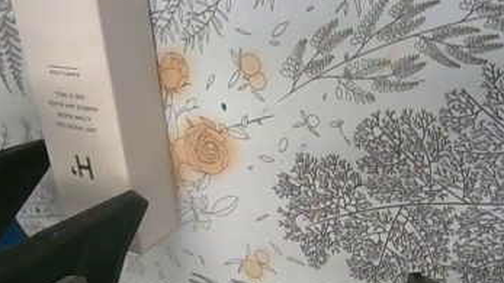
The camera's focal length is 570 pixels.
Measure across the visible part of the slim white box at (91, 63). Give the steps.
True size ≈ 6.1 cm
Opposite edges: (29, 72), (154, 55)
Size in pixels = √((154 − 29)² + (72 − 55)²) = 126 px
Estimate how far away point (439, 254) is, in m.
0.236
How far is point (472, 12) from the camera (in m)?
0.190
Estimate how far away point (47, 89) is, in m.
0.274
